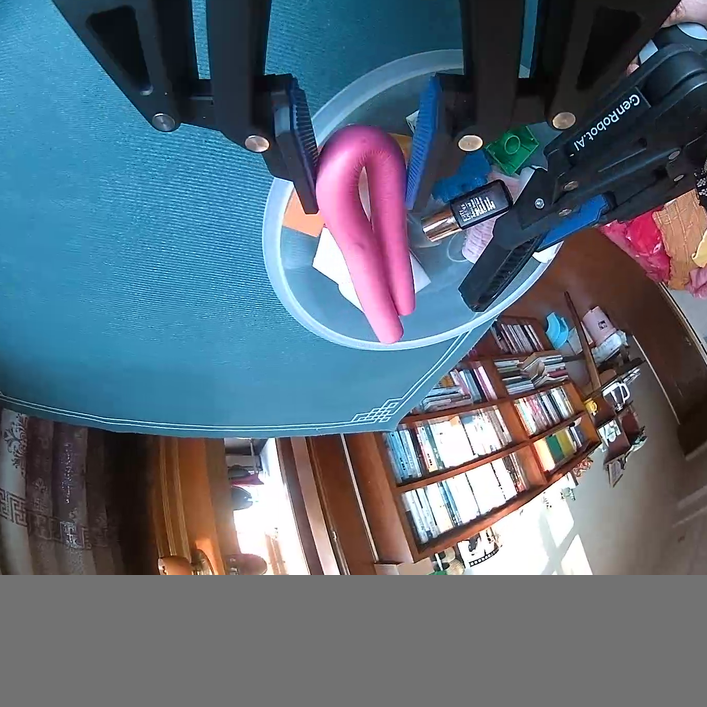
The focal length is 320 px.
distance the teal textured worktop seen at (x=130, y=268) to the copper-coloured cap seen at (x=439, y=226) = 208 mm
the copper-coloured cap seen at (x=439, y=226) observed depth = 186 mm
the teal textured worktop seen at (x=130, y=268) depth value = 179 mm
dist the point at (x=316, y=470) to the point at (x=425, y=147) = 1220 mm
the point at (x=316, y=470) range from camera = 1047 mm
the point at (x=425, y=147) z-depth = 81 mm
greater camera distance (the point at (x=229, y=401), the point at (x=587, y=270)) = The point at (x=587, y=270)
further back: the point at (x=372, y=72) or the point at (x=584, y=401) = The point at (x=584, y=401)
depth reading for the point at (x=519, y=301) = 1800 mm
